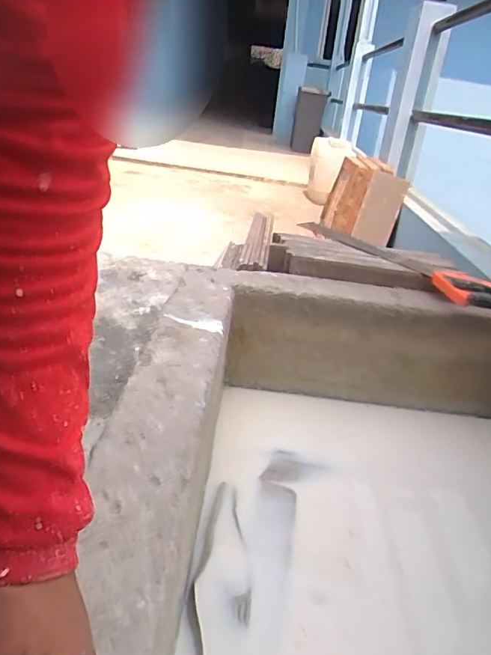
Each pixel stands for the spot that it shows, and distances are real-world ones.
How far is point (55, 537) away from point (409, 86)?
234.4 centimetres

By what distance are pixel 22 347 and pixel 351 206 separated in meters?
2.13

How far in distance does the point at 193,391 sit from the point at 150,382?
55 millimetres

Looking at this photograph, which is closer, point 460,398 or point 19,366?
point 19,366

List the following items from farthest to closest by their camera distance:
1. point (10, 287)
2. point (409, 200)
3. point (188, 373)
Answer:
point (409, 200) > point (188, 373) > point (10, 287)

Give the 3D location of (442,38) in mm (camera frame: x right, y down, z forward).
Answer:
(889, -1303, 2100)

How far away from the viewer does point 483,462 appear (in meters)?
0.94

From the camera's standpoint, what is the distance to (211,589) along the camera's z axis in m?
0.61

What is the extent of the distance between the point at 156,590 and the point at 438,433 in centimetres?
79.0

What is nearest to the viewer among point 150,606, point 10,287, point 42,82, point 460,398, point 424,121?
point 42,82

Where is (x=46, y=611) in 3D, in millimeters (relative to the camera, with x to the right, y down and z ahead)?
(-96, 138, 247)

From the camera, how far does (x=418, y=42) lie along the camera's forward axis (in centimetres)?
207.9

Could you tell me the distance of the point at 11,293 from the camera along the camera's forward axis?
243 mm

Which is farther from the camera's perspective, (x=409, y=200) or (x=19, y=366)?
(x=409, y=200)

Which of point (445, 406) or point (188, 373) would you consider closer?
point (188, 373)

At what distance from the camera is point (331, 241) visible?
3.737 ft

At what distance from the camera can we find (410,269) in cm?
101.2

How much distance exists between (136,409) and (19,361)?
31.3cm

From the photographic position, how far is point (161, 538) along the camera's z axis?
40.8 cm

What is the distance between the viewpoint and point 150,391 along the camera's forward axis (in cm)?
58.9

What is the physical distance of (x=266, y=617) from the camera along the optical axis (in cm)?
59.3

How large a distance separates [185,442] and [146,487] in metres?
0.07

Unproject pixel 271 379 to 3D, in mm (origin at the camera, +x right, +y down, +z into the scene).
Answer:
(56, 110, 1029)
